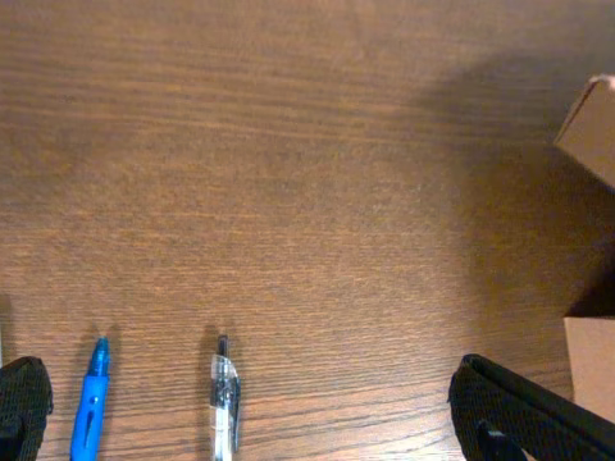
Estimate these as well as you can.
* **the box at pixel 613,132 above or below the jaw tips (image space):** Above.
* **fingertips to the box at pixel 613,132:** 233 millimeters.
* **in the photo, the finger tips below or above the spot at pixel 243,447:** Above.
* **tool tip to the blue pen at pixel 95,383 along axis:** 66 millimeters.
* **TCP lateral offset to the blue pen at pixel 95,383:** 72 millimeters to the left.
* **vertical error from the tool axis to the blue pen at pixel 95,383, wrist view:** 71 millimeters down.
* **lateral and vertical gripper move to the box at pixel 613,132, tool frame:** 183 millimeters to the right / 25 millimeters up.
